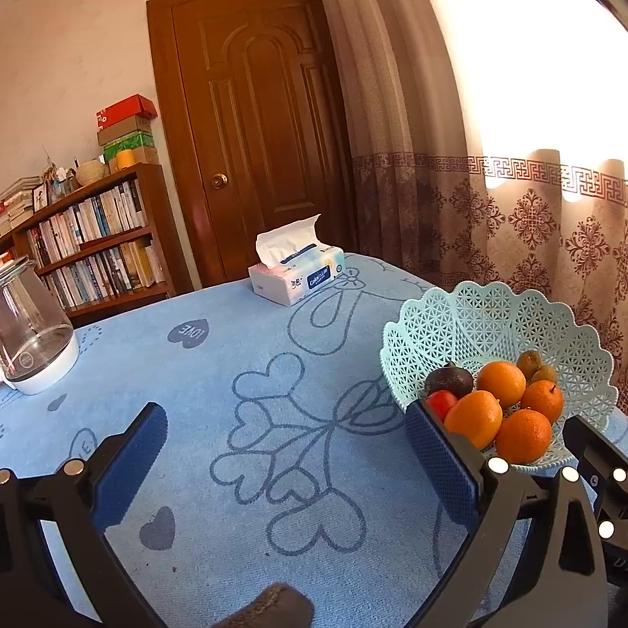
How far from the basket at 472,325 is the tissue box at 313,266? No need to be exact. Reply in plain English.
The direct distance between the tissue box at 313,266 and the basket at 472,325 works out to 24cm.
From the small brown fruit at 531,361, how far is the tomato at 439,402? No need to be exact. Reply in plain English.
Measured point to point, the small brown fruit at 531,361 and the tomato at 439,402 are 12cm apart.
What does the tissue box at 313,266 measure lengthwise? No need to be exact. Reply in plain English.
Physically, the tissue box at 313,266 is about 15cm in length.
Tell me the width of the tissue box at 313,266 in the real world. No need to be exact. Reply in plain English.
The real-world width of the tissue box at 313,266 is close to 7cm.
